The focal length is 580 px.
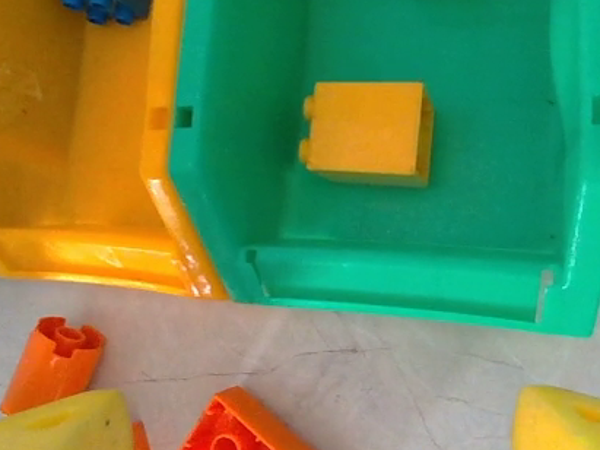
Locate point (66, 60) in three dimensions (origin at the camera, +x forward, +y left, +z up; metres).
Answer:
(0.274, 0.112, 0.079)

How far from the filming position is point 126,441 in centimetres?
9.4

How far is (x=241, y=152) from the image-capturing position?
0.191m

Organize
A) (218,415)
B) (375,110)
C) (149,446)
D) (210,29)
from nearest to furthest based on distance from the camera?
(210,29)
(375,110)
(218,415)
(149,446)

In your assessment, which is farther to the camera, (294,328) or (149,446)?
(149,446)

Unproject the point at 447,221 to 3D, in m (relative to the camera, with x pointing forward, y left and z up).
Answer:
(0.214, -0.055, 0.001)

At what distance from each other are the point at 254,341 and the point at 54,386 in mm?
89

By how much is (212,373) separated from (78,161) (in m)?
0.121

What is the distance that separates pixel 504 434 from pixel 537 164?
0.097 meters

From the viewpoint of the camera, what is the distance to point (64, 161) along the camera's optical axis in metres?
0.278

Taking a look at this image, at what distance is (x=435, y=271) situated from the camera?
174 mm

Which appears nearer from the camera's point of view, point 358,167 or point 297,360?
point 358,167

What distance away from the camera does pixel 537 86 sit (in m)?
0.206

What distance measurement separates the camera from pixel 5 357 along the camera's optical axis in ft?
0.968

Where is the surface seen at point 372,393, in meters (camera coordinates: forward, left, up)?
(0.223, -0.028, -0.065)

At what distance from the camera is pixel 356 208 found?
0.226 m

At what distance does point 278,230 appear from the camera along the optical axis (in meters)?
0.222

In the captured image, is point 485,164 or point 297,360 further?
point 297,360

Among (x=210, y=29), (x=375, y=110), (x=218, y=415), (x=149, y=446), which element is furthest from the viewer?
(x=149, y=446)

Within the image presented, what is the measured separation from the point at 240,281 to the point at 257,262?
12 mm

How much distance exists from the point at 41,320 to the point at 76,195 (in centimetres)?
6.0

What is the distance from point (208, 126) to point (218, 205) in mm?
25

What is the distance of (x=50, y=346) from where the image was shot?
9.70 inches
